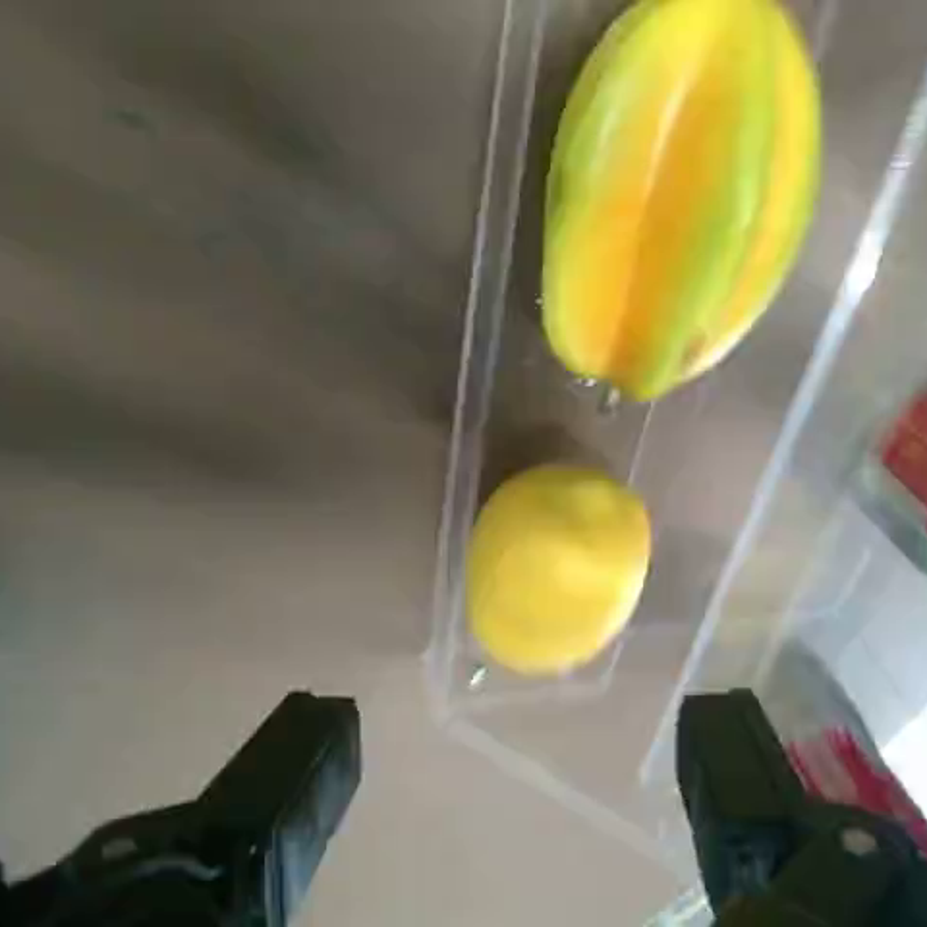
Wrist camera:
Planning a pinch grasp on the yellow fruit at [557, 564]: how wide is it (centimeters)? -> 6.5
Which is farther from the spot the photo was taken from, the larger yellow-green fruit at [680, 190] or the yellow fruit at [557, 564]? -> yellow fruit
